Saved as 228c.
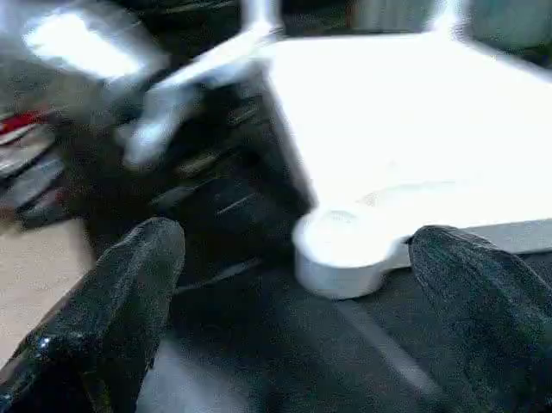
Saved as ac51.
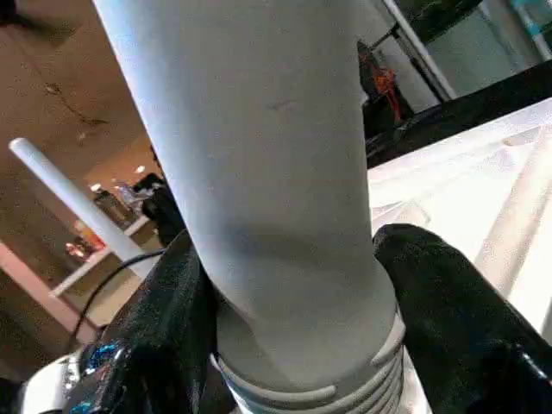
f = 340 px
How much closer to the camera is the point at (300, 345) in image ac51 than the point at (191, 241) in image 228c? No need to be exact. 0.19 m
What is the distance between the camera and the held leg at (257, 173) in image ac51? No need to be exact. 0.06 m
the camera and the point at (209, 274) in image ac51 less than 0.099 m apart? yes
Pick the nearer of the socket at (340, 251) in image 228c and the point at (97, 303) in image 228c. the point at (97, 303) in image 228c
